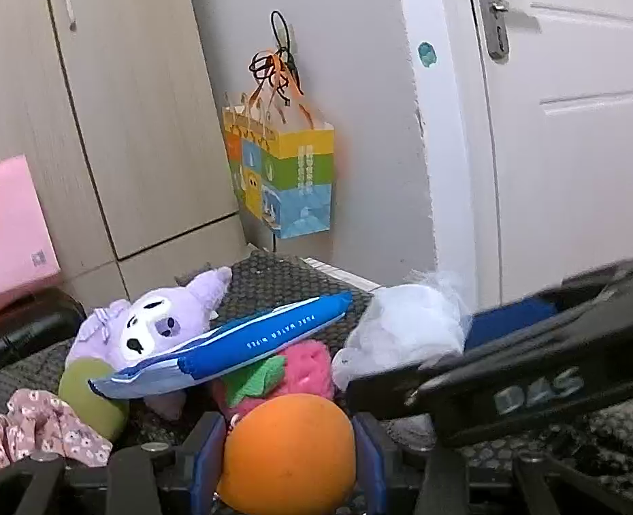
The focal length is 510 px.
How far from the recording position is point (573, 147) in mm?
901

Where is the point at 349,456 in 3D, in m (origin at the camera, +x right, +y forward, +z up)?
(0.009, 0.131, -0.053)

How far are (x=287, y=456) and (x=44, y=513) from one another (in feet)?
0.23

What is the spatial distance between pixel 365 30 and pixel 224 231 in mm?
686

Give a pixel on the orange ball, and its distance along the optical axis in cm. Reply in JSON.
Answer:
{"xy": [286, 458], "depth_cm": 12.6}

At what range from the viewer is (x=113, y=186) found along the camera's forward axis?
1066 mm

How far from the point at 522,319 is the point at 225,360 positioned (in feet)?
0.44

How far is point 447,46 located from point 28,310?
2.769 ft

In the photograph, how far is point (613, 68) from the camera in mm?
940

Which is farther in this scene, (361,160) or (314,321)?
(361,160)

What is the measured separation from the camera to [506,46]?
75.4 cm

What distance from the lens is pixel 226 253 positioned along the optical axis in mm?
1291

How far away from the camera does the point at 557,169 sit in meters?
0.89

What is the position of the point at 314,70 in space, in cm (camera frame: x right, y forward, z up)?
(-0.1, 87.6, 33.8)

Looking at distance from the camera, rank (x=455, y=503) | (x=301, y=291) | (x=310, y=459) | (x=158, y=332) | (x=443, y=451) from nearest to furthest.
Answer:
1. (x=455, y=503)
2. (x=443, y=451)
3. (x=310, y=459)
4. (x=158, y=332)
5. (x=301, y=291)

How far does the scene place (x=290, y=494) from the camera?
4.87 inches

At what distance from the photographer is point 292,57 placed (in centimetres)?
91.7

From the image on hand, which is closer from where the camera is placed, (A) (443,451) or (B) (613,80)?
(A) (443,451)
